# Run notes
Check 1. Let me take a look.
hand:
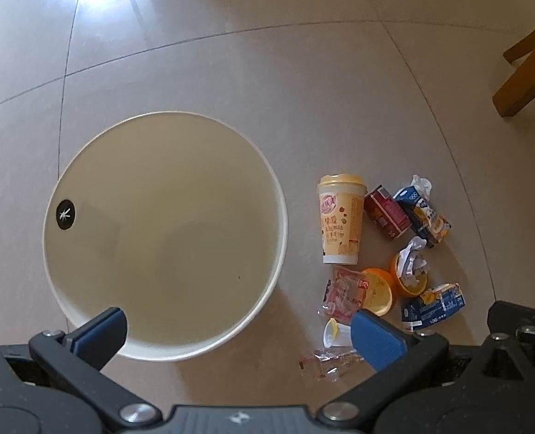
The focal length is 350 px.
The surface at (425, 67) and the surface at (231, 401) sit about 0.768 m from each other.
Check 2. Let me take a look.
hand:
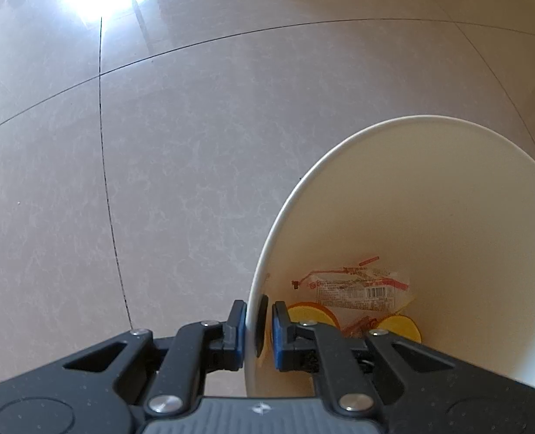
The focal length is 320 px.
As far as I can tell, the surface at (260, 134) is 0.420 m from the camera.
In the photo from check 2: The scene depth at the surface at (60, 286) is 0.371 m.
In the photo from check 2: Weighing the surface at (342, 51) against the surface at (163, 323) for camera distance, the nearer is the surface at (163, 323).
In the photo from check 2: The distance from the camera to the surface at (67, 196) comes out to 0.409 m.
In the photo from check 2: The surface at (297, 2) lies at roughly 0.497 m from the camera.
